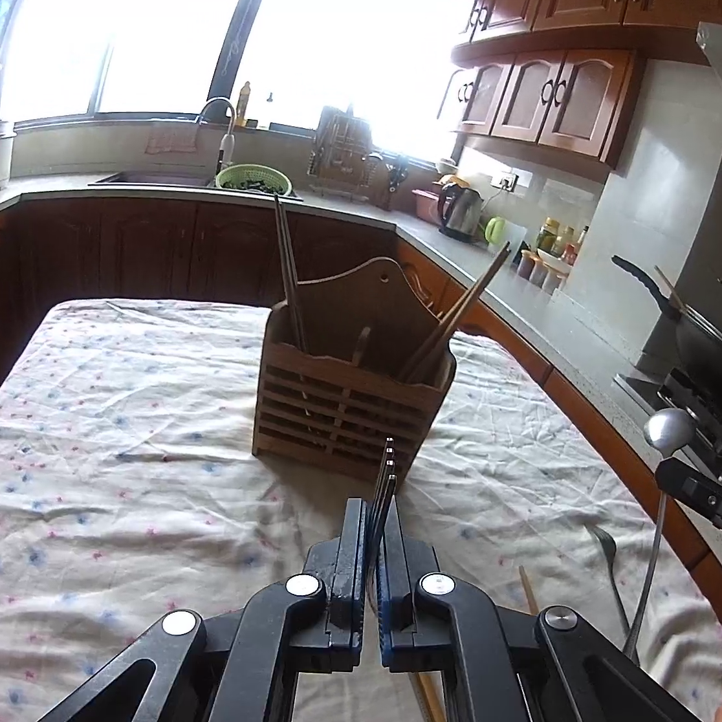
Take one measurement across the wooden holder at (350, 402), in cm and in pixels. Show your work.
True span ≈ 19.3 cm
Opposite edges: (338, 473), (389, 257)
Span in pixels = sqrt((389 - 338)^2 + (473 - 257)^2) = 222 px
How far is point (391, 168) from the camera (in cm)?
155.5
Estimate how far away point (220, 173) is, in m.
1.318
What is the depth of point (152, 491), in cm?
28.6
